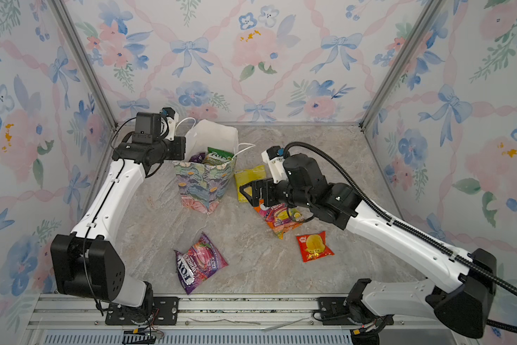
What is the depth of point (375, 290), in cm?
62.2
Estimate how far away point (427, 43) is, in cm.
89.5
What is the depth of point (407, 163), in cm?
99.1
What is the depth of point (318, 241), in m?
0.863
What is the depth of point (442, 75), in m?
0.833
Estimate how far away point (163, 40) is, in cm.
96.0
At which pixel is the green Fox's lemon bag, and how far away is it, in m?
(214, 155), 0.962 m
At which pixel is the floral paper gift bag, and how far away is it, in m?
(202, 187), 0.846 m
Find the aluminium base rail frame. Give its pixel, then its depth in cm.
(201, 322), 74.1 cm
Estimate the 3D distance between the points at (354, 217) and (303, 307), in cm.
43.4
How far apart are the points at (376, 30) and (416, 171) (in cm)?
51.9
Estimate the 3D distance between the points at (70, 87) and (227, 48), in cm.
58.1
